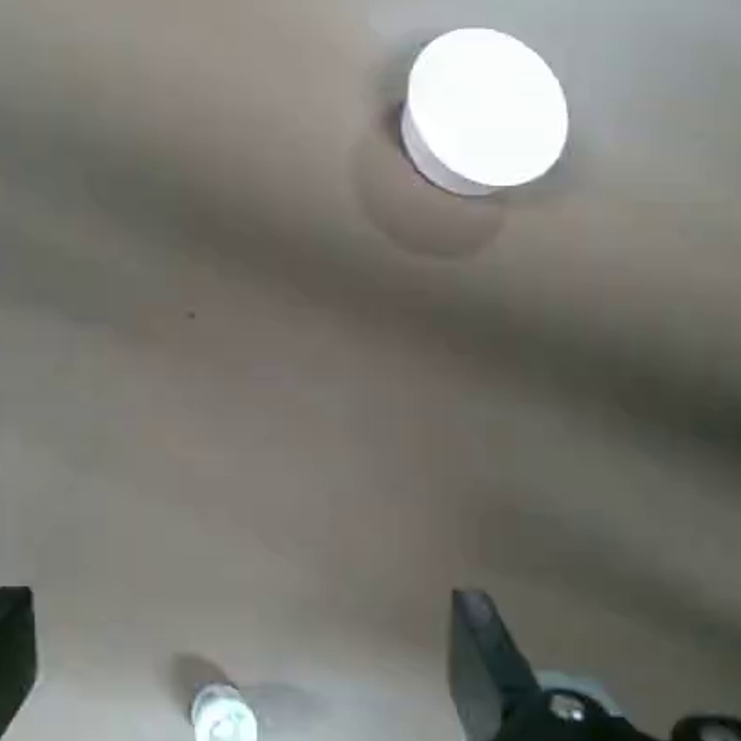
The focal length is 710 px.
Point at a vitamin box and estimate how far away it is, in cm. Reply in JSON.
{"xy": [224, 725], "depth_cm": 37.8}
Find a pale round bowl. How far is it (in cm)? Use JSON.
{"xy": [483, 111], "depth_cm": 48.9}
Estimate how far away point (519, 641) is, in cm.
47.0
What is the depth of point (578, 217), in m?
0.540
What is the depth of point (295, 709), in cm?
43.2
